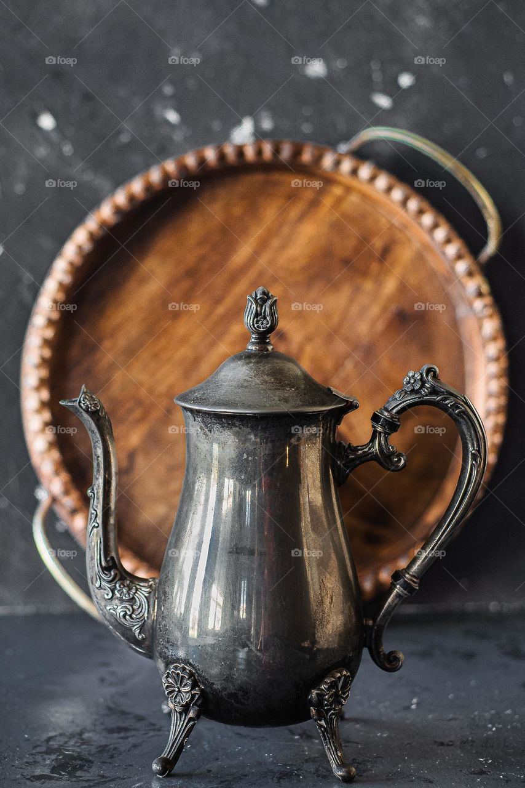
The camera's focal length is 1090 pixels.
Can you tell how far the teapot body is from the camera in centimetres? Number only. -> 56.9
What distance separates the tray beaded rim from the camera in centimetres? Number only. -> 73.3
Does the decorative floral foot seen at (180, 713) fall at a range of less than 85 cm from the camera? -> Yes.
